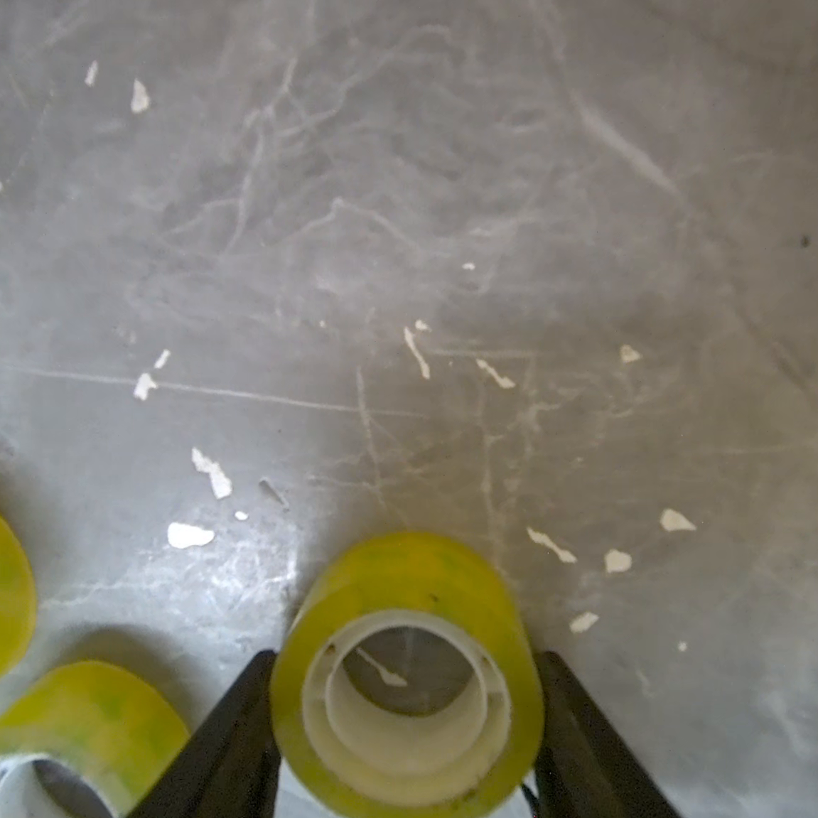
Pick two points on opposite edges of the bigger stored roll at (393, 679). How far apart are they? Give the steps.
Physical size ≈ 4.6 cm
Edges: (272, 679), (538, 679)
Apparent size = 538 − 272 = 266 px
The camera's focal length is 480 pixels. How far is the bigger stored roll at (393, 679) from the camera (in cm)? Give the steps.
Depth = focal length × physical size / apparent size = 480 × 4.6 / 266 = 8.3 cm
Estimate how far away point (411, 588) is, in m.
0.081
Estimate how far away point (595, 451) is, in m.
0.091
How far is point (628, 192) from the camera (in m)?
0.084
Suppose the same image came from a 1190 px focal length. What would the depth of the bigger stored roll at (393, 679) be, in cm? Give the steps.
Depth = focal length × physical size / apparent size = 1190 × 4.6 / 266 = 20.6 cm
